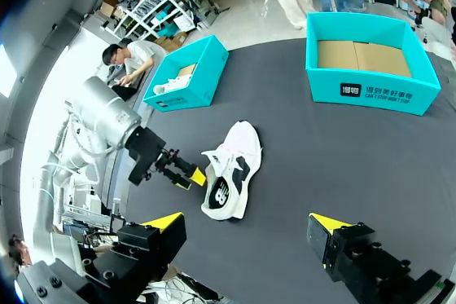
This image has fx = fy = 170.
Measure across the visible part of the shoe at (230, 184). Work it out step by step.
Actual span: about 26.2 cm
Opposite edges: (230, 217), (232, 126)
Apparent span = sqrt((232 - 230)^2 + (217 - 126)^2) = 91 px
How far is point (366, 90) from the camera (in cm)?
33.1
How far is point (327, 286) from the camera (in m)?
0.30
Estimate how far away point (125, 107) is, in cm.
29.4
